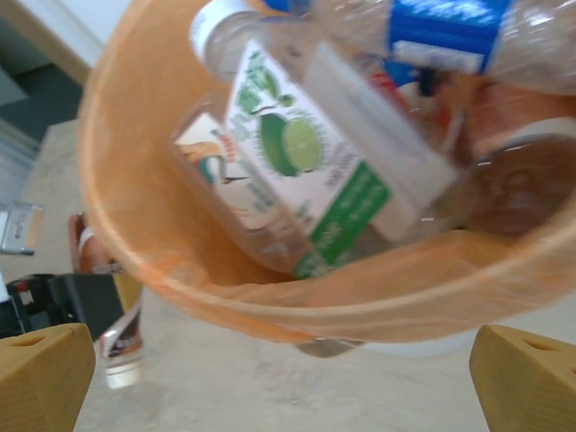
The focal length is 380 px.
Relative to the camera, the blue-labelled bottle at (436, 15) sits at a depth of 14 centimeters.
To center on the blue-labelled bottle at (436, 15), the arm must translate right.
The forward offset of the green-labelled bottle at (301, 179) from the gripper's fingertips along the approach axis is 8 centimeters.
